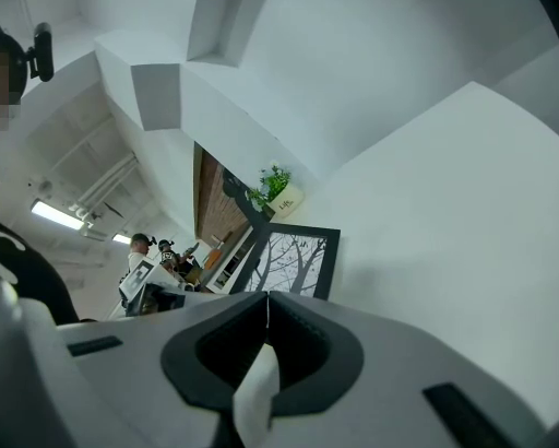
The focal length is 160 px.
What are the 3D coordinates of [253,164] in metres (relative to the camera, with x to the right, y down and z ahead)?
(-0.114, -0.266, 0.703)

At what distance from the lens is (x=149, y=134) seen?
1219 mm

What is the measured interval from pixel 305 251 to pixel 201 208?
2575 millimetres

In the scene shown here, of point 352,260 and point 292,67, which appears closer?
point 352,260

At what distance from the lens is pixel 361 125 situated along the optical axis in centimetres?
47.7

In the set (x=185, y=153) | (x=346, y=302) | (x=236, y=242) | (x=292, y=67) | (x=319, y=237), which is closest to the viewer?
(x=346, y=302)

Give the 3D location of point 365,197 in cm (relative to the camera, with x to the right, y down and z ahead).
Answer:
(15.4, -4.7, 27.7)

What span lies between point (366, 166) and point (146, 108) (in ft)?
3.106

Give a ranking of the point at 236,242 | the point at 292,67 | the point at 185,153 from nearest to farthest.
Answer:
the point at 292,67 < the point at 185,153 < the point at 236,242

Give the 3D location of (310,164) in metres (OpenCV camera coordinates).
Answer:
(0.113, -0.213, 0.567)

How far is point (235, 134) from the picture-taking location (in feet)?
1.987

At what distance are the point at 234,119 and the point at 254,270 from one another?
57.9cm

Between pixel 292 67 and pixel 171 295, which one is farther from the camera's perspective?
pixel 292 67

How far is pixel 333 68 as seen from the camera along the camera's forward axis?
383mm

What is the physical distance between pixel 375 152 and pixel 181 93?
80.2cm

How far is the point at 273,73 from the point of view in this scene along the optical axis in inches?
18.81

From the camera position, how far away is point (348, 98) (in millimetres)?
436

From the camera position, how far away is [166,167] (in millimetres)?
1592

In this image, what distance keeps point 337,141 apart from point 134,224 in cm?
565.4

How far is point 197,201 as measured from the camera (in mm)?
2100

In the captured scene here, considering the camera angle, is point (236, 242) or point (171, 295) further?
point (236, 242)

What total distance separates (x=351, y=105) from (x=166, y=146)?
149.4cm

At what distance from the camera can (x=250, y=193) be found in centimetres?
56.4
